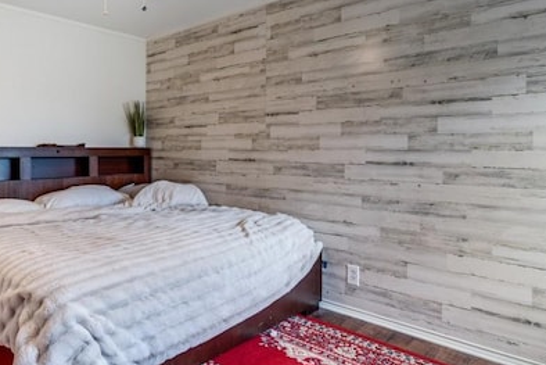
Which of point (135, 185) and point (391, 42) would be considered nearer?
point (391, 42)

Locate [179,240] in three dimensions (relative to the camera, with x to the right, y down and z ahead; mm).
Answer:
(-552, 334, 2317)

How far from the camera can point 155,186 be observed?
3.65 m

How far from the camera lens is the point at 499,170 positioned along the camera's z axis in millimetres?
2534

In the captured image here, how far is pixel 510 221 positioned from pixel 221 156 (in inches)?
90.0

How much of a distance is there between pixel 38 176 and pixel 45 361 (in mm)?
2667

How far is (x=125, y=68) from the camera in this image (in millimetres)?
4267

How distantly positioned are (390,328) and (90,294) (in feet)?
6.84

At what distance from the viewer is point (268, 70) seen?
3447mm

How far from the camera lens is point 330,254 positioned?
319 centimetres

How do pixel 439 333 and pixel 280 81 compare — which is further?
pixel 280 81

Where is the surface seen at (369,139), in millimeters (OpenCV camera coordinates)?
(652, -311, 2961)

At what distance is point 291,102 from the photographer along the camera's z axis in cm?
333

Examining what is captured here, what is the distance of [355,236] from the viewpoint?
3.07m

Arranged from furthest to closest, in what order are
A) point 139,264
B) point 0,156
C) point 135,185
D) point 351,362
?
point 135,185 > point 0,156 > point 351,362 > point 139,264

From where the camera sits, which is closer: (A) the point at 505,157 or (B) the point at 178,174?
(A) the point at 505,157

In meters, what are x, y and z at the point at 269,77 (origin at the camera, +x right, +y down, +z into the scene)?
(-0.05, -0.91, 3.44)

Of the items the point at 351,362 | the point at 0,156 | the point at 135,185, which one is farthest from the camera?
the point at 135,185

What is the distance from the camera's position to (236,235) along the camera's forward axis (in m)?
2.54

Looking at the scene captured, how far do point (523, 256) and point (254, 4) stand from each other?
267 cm

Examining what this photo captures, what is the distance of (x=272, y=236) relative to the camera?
8.85 feet

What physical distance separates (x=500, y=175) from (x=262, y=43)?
2028 mm

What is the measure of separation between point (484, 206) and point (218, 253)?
1576 millimetres
